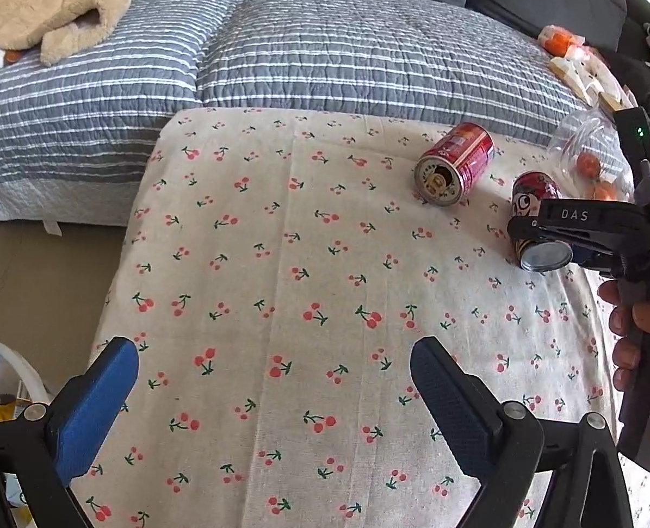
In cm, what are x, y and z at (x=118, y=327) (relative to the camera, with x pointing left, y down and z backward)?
(13.7, 4.5, -19.0)

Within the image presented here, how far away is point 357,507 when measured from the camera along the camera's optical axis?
14.9 cm

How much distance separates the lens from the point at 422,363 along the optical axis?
0.105 m

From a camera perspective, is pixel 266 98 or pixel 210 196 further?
pixel 266 98

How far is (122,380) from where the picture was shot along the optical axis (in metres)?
0.086

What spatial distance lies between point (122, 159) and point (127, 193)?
69mm

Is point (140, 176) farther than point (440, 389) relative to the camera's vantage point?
Yes

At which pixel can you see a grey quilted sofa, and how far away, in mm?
(341,42), 339 mm

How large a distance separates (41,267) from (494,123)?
0.833 m

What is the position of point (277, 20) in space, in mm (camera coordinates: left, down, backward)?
(55, -343, -378)

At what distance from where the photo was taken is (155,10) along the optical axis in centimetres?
39.9

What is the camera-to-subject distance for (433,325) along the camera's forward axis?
21.7 cm

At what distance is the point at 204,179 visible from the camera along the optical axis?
268 millimetres

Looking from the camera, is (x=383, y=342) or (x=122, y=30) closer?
(x=383, y=342)

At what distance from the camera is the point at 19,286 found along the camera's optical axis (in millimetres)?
474

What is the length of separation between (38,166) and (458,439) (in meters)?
0.588

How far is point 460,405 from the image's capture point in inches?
3.12

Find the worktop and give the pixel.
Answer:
[287,292]

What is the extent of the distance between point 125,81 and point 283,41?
197mm
